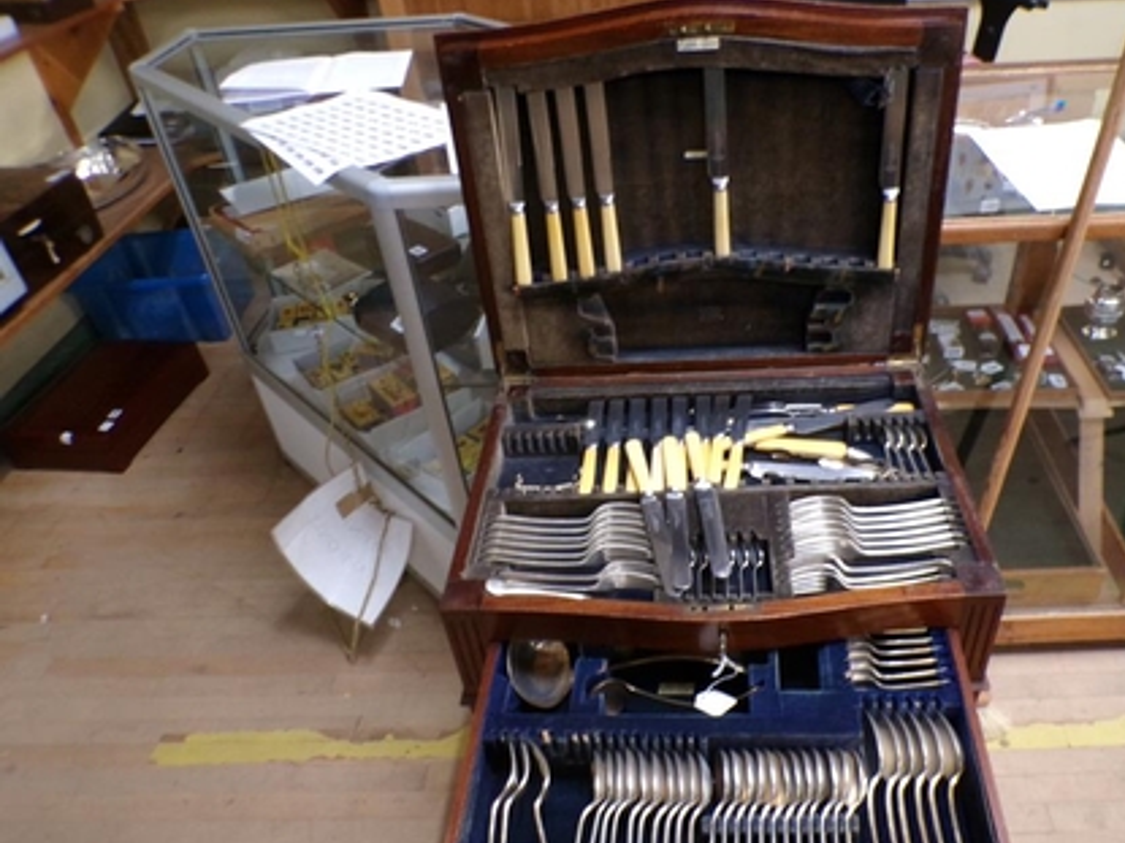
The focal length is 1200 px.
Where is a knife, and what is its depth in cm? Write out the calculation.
Location: (513, 185)
Edge pixels: (505, 88), (524, 285)
Size in the image = √((524 - 505)² + (285 - 88)²) = 198 px
Actual size ≈ 19.8 cm
Depth = focal length × actual size / size in the image = 1200 × 19.8 / 198 = 120.0 cm
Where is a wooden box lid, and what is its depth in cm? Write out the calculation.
Location: (708, 180)
Edge pixels: (470, 196), (947, 158)
Size in the image = √((947 - 470)² + (196 - 158)²) = 479 px
Actual size ≈ 49.1 cm
Depth = focal length × actual size / size in the image = 1200 × 49.1 / 479 = 123.0 cm
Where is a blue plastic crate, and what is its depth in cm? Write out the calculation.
Location: (153, 291)
Edge pixels: (77, 280), (218, 302)
Size in the image = √((218 - 77)² + (302 - 280)²) = 143 px
Actual size ≈ 31.4 cm
Depth = focal length × actual size / size in the image = 1200 × 31.4 / 143 = 263.5 cm
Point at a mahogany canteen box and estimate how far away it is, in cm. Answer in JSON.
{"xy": [717, 519], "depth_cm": 117.1}
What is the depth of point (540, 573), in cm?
116.8
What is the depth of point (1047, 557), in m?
1.850
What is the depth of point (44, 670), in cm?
195.3
